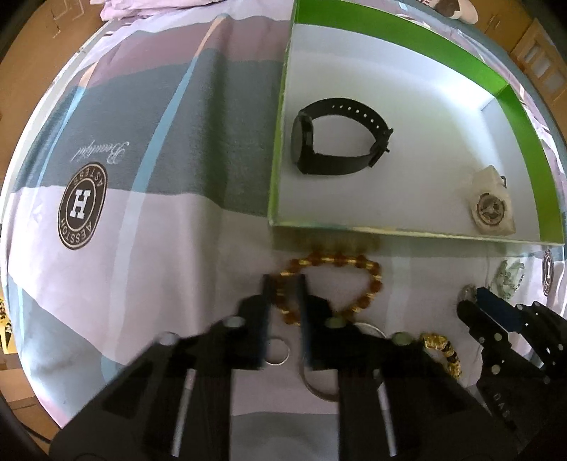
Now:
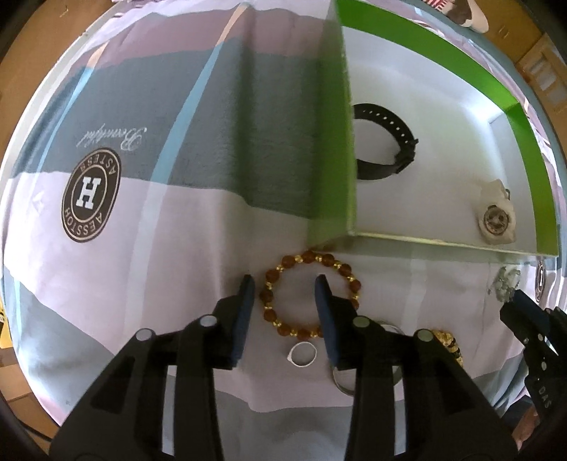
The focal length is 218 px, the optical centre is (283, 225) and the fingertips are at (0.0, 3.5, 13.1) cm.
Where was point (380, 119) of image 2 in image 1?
[352, 113]
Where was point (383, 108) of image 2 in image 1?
[355, 101]
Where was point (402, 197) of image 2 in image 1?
[381, 190]
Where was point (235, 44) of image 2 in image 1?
[209, 54]
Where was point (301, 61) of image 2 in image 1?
[273, 64]
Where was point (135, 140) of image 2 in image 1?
[119, 153]
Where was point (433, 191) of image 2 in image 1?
[416, 182]
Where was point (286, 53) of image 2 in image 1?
[259, 58]
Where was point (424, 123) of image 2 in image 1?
[408, 114]
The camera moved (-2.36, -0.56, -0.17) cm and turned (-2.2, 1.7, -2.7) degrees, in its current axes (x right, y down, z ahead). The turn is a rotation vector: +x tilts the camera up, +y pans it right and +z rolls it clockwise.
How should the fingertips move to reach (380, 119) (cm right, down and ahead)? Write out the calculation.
In image 1: (352, 113)
Lens distortion: too large to triangulate
Estimated depth ~ 14.8 cm
Right of the camera ~ 7.8 cm
Down from the camera ~ -8.5 cm
Offset = (right, down, depth) - fingertips = (7.8, -8.5, 14.8) - (0.0, 3.5, 13.1) = (7.8, -12.0, 1.7) cm
Would the fingertips close on that exact spot? no
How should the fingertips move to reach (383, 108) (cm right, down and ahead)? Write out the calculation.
In image 1: (355, 101)
Lens distortion: too large to triangulate
Estimated depth ~ 13.7 cm
Right of the camera ~ 7.7 cm
Down from the camera ~ -9.0 cm
Offset = (right, down, depth) - fingertips = (7.7, -9.0, 13.7) - (0.0, 3.5, 13.1) = (7.7, -12.5, 0.6) cm
Would the fingertips close on that exact spot? no
